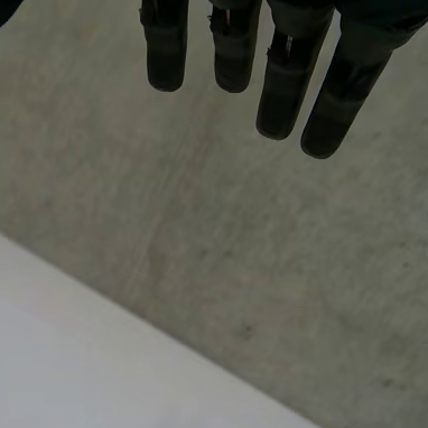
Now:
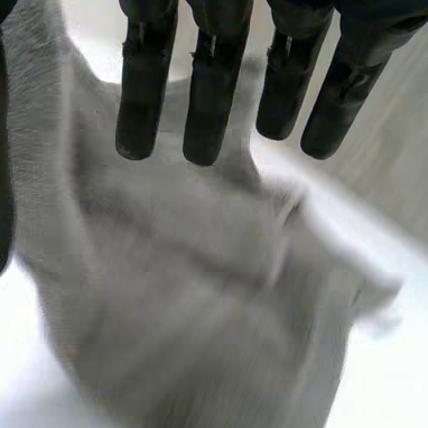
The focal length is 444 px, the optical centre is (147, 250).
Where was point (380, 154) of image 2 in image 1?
[149, 277]
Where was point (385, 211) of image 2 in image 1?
[164, 326]
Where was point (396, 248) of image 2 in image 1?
[172, 365]
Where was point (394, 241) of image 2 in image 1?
[172, 357]
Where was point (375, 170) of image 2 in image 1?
[148, 292]
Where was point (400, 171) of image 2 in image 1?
[167, 291]
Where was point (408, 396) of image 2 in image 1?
out of view
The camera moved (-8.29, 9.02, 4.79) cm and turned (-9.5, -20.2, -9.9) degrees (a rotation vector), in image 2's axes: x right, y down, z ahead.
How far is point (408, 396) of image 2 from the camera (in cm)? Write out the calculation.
In image 1: out of view, so can't triangulate
Depth by eye ≈ 38.6 cm
